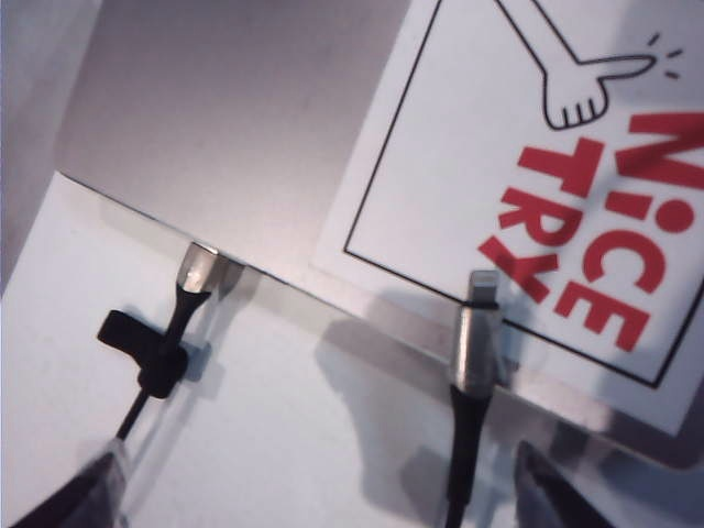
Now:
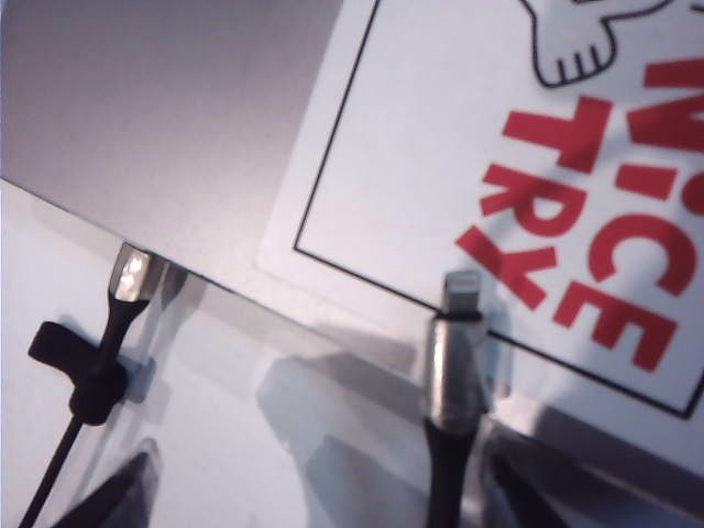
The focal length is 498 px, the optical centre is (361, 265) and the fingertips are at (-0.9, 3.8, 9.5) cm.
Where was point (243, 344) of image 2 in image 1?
[292, 332]
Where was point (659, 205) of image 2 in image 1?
[638, 224]
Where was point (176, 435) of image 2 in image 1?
[229, 408]
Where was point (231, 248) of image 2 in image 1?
[289, 248]
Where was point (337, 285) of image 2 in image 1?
[379, 281]
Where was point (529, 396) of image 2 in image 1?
[534, 370]
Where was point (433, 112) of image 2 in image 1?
[462, 145]
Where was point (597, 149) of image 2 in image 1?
[592, 179]
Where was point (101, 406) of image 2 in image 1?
[164, 382]
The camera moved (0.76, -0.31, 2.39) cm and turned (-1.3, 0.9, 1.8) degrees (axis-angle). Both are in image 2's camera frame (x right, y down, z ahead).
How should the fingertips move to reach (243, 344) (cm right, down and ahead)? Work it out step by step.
Match in image 1: (292, 332)
Lens distortion: small
Corrected for the turn = (292, 332) rotated by (1.3, -0.9, -1.8) degrees = (286, 323)
Shift in x = 286 − 243 = 43 px
Pixels from centre = 286 − 361 = -75 px
Depth = (focal length × move right − pixels from centre × move ahead) ÷ shift = (498 × 0.76 − (-75) × 2.39) ÷ 43 = (378.48 − (-179.25)) ÷ 43 = 557.73 ÷ 43 = 13.0 cm
Right of the camera = (x − centre x) × depth ÷ focal length = (243 − 361) × 13.0 ÷ 498 = -3.1 cm
Down from the camera = (y − centre y) × depth ÷ focal length = (344 − 265) × 13.0 ÷ 498 = 2.1 cm
From the fingertips = (right, down, depth) − fingertips = (-3.1, 2.1, 13.0) − (-0.9, 3.8, 9.5) = (-2.2, -1.7, 3.5) cm
Between the fingers? no
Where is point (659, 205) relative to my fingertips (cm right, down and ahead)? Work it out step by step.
Match in image 1: (638, 224)
Lens distortion: small
Corrected for the turn = (638, 224) rotated by (1.3, -0.9, -1.8) degrees = (627, 204)
Shift in x = 627 − 659 = -32 px
Pixels from centre = 627 − 361 = 266 px
Depth = (focal length × move right − pixels from centre × move ahead) ÷ shift = (498 × 0.76 − 266 × 2.39) ÷ (-32) = (378.48 − 635.74) ÷ (-32) = -257.26 ÷ (-32) = 8.0 cm
Right of the camera = (x − centre x) × depth ÷ focal length = (659 − 361) × 8.0 ÷ 498 = 4.8 cm
Down from the camera = (y − centre y) × depth ÷ focal length = (205 − 265) × 8.0 ÷ 498 = -1.0 cm
From the fingertips = (right, down, depth) − fingertips = (4.8, -1.0, 8.0) − (-0.9, 3.8, 9.5) = (5.7, -4.8, -1.5) cm
Between the fingers? no
